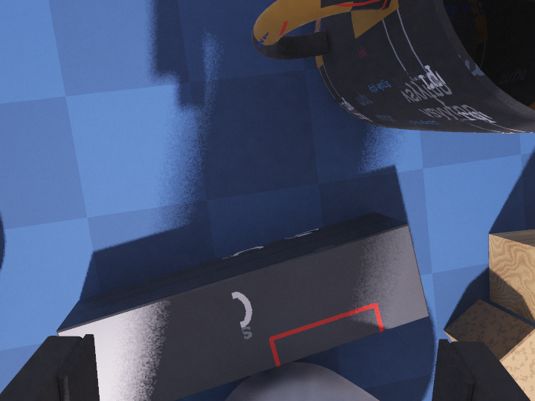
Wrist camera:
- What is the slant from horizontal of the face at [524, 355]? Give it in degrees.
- 0°
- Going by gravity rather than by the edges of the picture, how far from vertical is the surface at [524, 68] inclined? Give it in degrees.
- 3°
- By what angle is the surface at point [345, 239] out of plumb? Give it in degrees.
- 2°
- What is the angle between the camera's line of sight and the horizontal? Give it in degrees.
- 79°
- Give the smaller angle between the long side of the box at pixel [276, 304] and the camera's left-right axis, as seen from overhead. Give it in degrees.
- 15°
